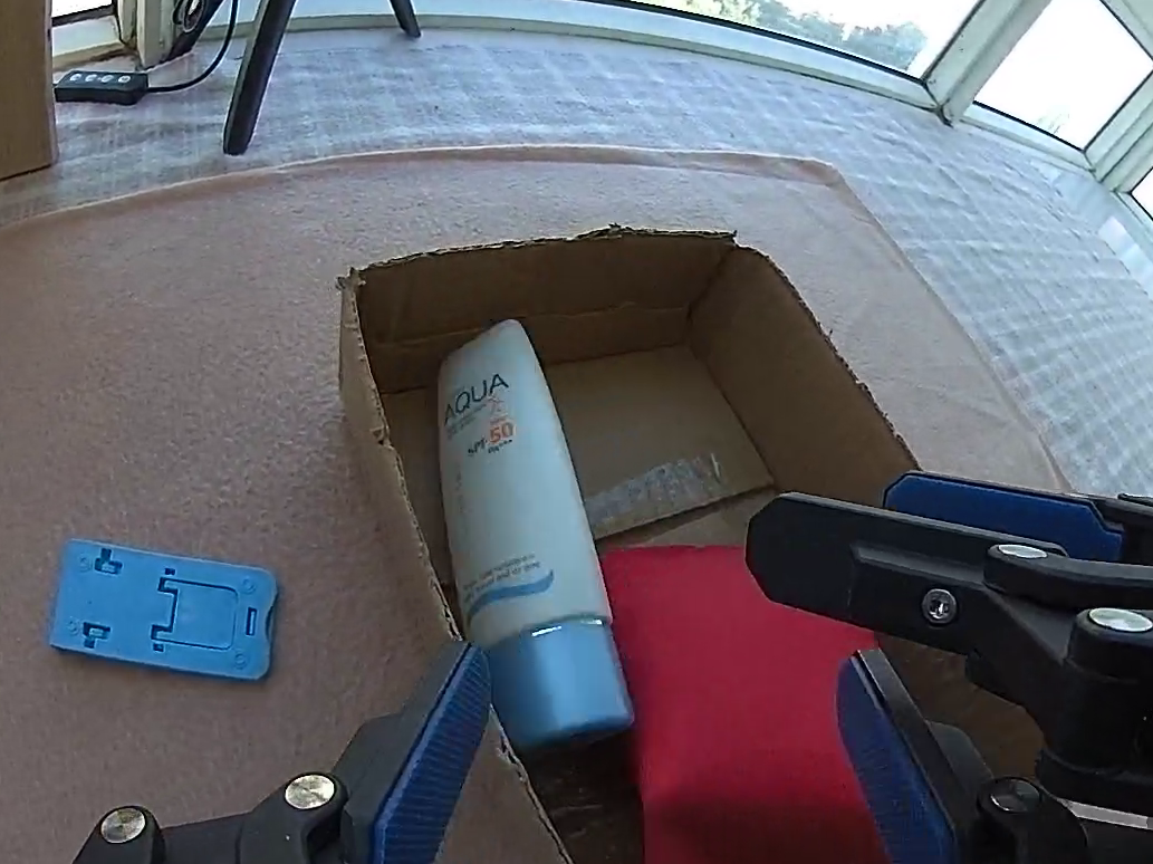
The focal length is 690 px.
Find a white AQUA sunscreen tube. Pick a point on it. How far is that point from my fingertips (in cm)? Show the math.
Where the fingertips would meet: pixel (663, 653), depth ≈ 13.1 cm
White AQUA sunscreen tube: pixel (532, 601), depth ≈ 18.3 cm
Ahead = object depth − fingertip depth = 18.3 − 13.1 = 5.2 cm
Right of the fingertips ≈ -3.6 cm
Down from the fingertips ≈ 0.0 cm
Distance = √(ahead² + right² + down²) = √(5.2² + (-3.6)² + 0.0²) = 6.3 cm
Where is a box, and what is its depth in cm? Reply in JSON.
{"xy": [705, 394], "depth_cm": 29.8}
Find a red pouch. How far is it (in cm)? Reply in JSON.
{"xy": [756, 813], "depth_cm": 15.7}
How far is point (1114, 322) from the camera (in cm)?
65.5
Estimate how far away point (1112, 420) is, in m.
0.507
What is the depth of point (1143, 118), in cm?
104.6
